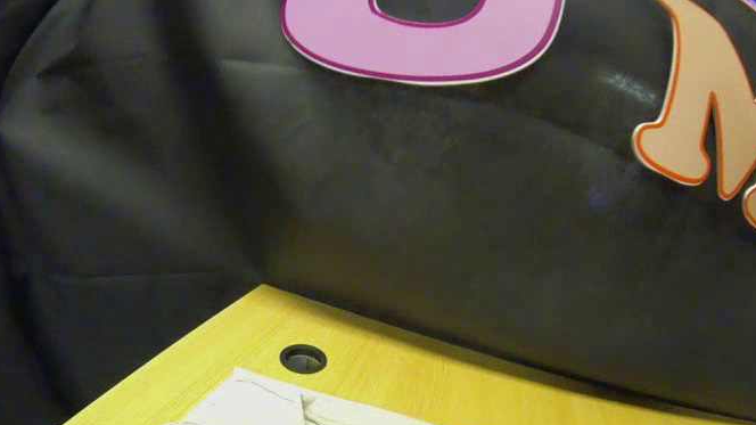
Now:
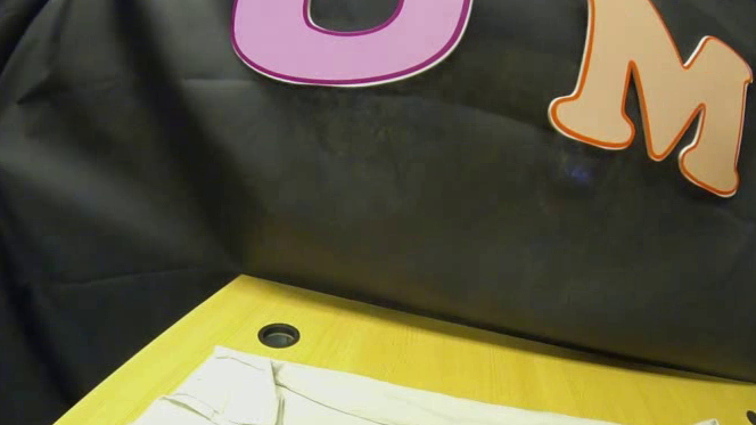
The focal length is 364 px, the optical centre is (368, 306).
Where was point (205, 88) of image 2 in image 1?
[246, 72]
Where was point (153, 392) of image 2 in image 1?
[160, 415]
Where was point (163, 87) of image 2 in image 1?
[198, 68]
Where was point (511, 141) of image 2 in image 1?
[586, 165]
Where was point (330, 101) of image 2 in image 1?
[391, 100]
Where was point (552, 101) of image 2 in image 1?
[638, 127]
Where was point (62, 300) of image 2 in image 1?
[63, 296]
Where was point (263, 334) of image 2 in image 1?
[285, 356]
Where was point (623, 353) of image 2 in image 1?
[658, 394]
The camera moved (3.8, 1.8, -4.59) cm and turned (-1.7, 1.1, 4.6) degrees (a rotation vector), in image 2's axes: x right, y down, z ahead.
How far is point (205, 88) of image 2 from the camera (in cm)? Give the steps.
Same point in image 1: (246, 72)
Lens distortion: too large to triangulate
Depth by eye: about 34.0 cm
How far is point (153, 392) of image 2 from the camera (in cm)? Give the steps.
Same point in image 1: (160, 415)
Lens distortion: too large to triangulate
Depth by eye: about 33.6 cm
